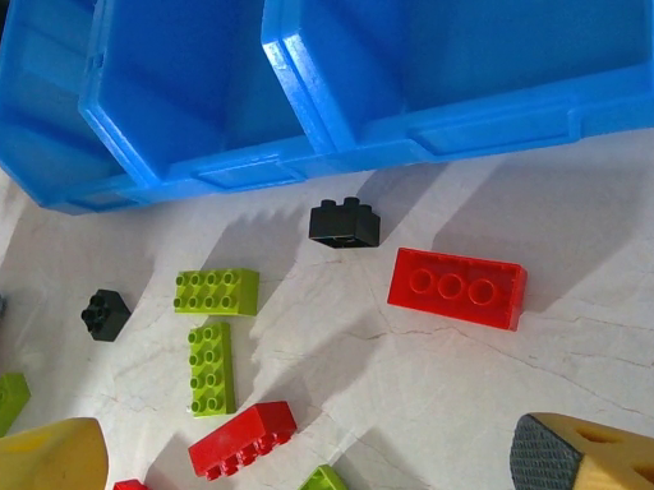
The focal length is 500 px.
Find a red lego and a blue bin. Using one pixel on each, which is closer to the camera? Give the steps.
Red lego: at (459, 287), depth ≈ 25.3 cm
Blue bin: at (414, 54), depth ≈ 31.5 cm
Depths: 25.3 < 31.5
Closer: red lego
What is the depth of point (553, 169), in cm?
25.8
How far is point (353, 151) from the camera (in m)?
0.26
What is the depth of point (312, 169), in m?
0.30
